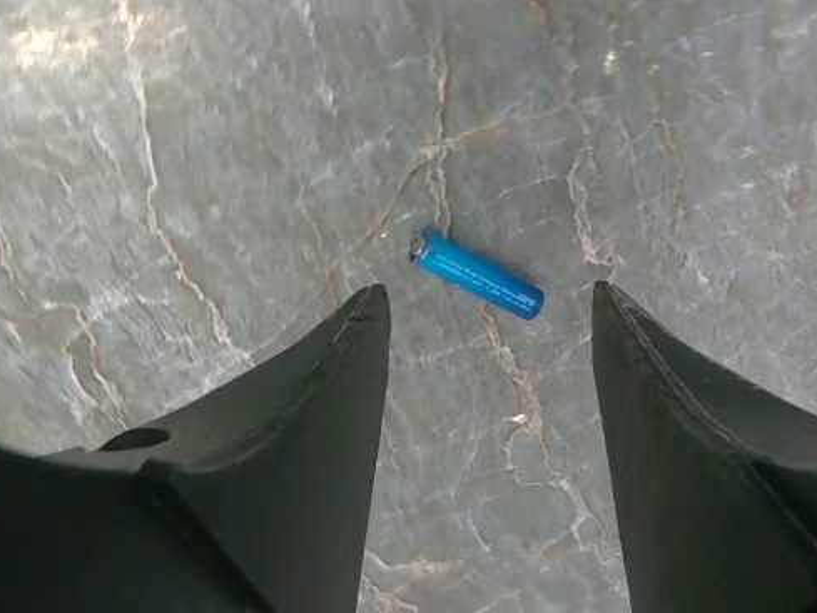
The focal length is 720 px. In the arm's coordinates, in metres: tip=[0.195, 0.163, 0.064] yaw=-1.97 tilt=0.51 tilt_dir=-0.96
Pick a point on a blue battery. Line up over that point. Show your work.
Blue battery: pixel (478, 274)
Where the gripper would land: (432, 190)
Error right in the image ≈ 0.010 m
Error up in the image ≈ -0.024 m
Image right, in the arm's axes = (cos(yaw), sin(yaw)) = (cos(-1.97), sin(-1.97)) = (-0.389, -0.921)
Image up, in the arm's axes = (-sin(yaw), cos(yaw)) = (0.921, -0.389)
Move = error right · image right + error up · image up = 0.010 · (-0.389, -0.921) + (-0.024) · (0.921, -0.389) = (-0.026, 0.000) m
New position = tip + move = (0.195, 0.163) + (-0.026, 0.000) = (0.169, 0.163) m
Length of the move = √((-0.026)² + 0.000²) = 0.026 m
Lined up to begin with (within 0.02 m)? 0.026 ≥ 0.02, so no
